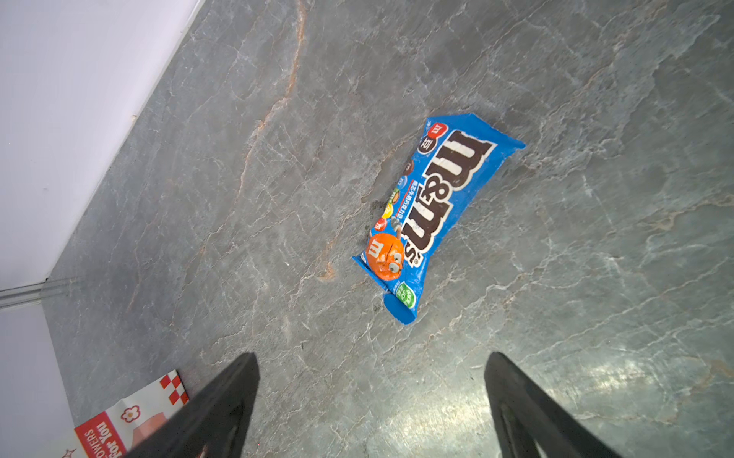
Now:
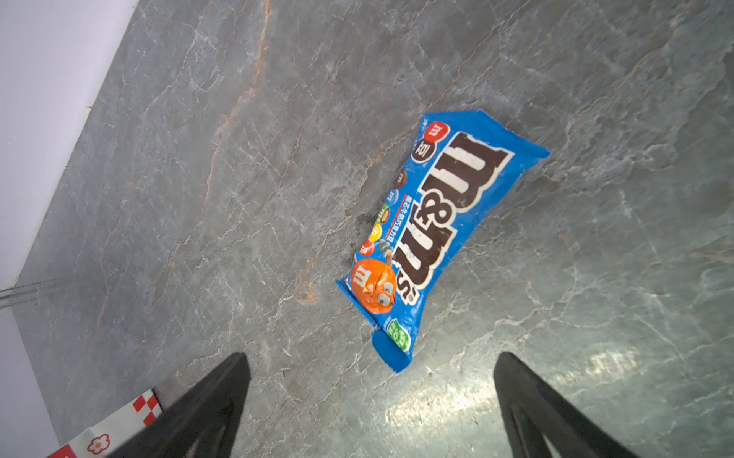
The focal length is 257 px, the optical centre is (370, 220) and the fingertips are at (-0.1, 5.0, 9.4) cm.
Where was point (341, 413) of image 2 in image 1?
[353, 379]
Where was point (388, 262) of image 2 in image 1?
[398, 235]
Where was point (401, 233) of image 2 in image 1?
[409, 211]
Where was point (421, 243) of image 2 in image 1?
[425, 216]
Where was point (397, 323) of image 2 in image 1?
[405, 285]
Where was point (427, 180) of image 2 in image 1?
[430, 167]
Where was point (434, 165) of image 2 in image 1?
[435, 155]
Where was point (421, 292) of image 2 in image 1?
[424, 256]
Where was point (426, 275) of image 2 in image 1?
[428, 241]
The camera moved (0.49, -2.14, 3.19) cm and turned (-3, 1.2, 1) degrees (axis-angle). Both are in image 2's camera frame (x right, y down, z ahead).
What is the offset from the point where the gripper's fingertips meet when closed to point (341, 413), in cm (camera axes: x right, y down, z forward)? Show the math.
In image 1: (353, 379)
Lens distortion: small
Without the rotation = (353, 379) rotated by (3, -1.2, -1) degrees = (351, 361)
Parallax in y = 361 - 413 = -52 px
Pixels from centre = 361 - 220 = 141 px
Depth = (focal length · move down - pixels from centre · move ahead) / parallax = (257 · (-2.14) - 141 · 3.19) / (-52) = (-549.98 - 449.79) / (-52) = -999.77 / (-52) = 19.2 cm
Right of the camera ≈ -2.2 cm
Down from the camera ≈ 13.5 cm
From the fingertips = (right, down, depth) - fingertips = (-2.2, 13.5, 19.2) - (-0.1, 5.0, 9.4) = (-2.1, 8.5, 9.8) cm
Between the fingers? no
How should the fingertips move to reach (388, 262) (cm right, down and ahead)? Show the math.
In image 1: (398, 235)
Lens distortion: small
Without the rotation = (398, 235) rotated by (3, -1.2, -1) degrees = (393, 221)
Parallax in y = 221 - 262 = -41 px
Pixels from centre = 221 - 220 = 1 px
Depth = (focal length · move down - pixels from centre · move ahead) / parallax = (257 · (-2.14) - 1 · 3.19) / (-41) = (-549.98 - 3.19) / (-41) = -553.17 / (-41) = 13.5 cm
Right of the camera = (x - centre x) · depth / focal length = (388 - 370) · 13.5 / 257 = 0.9 cm
Down from the camera = (y - centre y) · depth / focal length = (262 - 220) · 13.5 / 257 = 2.2 cm
From the fingertips = (right, down, depth) - fingertips = (0.9, 2.2, 13.5) - (-0.1, 5.0, 9.4) = (1.0, -2.8, 4.1) cm
Between the fingers? no
